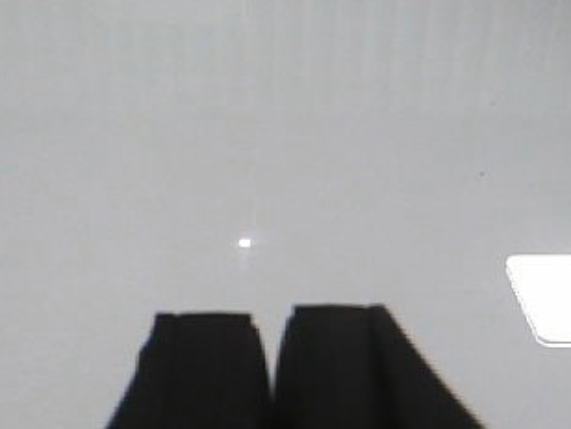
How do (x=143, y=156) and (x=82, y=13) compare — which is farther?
(x=82, y=13)

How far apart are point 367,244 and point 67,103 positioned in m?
0.22

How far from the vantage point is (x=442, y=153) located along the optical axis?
20.95 inches

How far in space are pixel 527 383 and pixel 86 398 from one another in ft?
0.58

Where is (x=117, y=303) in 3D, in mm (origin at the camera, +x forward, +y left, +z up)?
(407, 74, -39)

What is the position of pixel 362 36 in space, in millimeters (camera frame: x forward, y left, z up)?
(669, -57, 132)

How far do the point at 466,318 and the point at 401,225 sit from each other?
7.3 cm

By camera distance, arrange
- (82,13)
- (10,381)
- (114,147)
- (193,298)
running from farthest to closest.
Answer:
(82,13)
(114,147)
(193,298)
(10,381)

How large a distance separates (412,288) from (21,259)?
0.18m

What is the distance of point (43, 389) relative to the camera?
1.191 feet

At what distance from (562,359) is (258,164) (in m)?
0.20

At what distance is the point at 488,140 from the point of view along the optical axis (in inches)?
21.55

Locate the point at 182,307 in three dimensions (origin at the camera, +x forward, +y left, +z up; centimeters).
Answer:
(40.8, 4.6, -4.1)

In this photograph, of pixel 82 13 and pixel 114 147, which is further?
pixel 82 13

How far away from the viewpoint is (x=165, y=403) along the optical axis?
0.09 meters

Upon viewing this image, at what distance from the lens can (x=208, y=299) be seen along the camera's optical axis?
1.356 ft

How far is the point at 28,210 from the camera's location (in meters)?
0.46

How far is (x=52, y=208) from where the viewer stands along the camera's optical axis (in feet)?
1.53

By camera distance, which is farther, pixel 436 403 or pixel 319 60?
pixel 319 60

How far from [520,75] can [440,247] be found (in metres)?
0.22

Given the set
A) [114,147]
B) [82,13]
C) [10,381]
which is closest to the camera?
[10,381]

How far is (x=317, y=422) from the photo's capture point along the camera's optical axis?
0.295 feet

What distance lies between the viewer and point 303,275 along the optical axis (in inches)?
16.95
